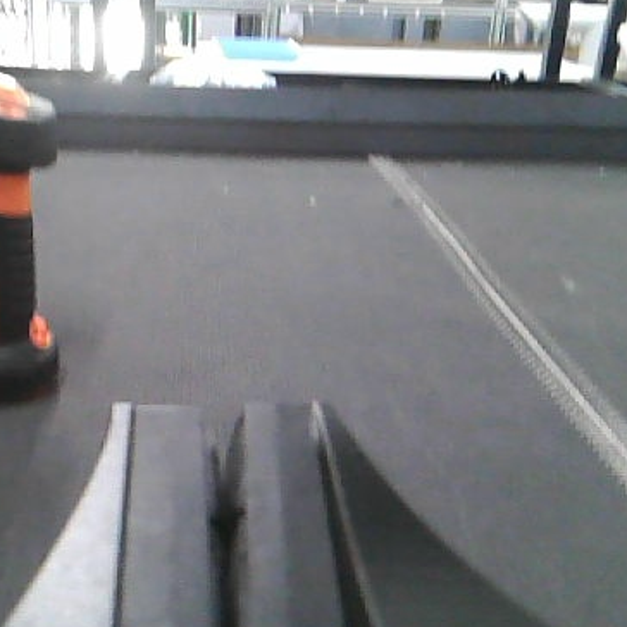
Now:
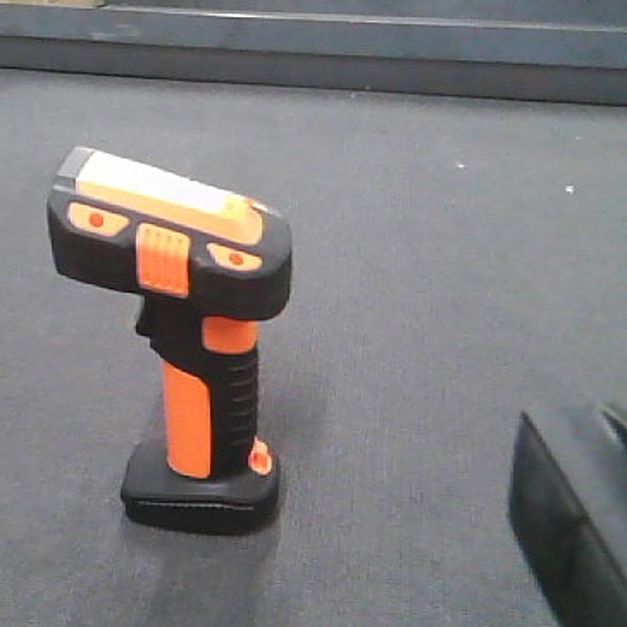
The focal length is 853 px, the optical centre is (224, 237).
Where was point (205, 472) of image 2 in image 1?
out of view
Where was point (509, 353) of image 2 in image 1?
[258, 290]
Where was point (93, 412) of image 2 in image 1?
out of view
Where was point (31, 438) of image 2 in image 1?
out of view
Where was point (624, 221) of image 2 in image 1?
[354, 216]
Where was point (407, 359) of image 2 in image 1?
[175, 298]
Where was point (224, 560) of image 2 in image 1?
[8, 418]
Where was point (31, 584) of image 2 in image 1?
out of view
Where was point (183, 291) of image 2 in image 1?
out of view
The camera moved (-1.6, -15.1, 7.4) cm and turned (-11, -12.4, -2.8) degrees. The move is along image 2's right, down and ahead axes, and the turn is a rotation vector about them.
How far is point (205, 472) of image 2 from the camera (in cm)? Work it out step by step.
Same point in image 1: out of view, so can't triangulate
Estimated depth: about 41.0 cm
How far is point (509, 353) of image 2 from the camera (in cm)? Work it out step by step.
Same point in image 1: (258, 290)
Lens distortion: small
With the camera's turn undone = (258, 290) rotated by (11, 12.4, 2.8) degrees = (450, 130)
Shift in y = 130 - 353 = -223 px
Pixels from centre = 130 - 237 = -107 px
Depth = (focal length * move down - pixels from centre * move ahead) / shift = (853 * (-15.1) - (-107) * 7.4) / (-223) = (-12880.3 - (-791.8)) / (-223) = -12088.5 / (-223) = 54.2 cm
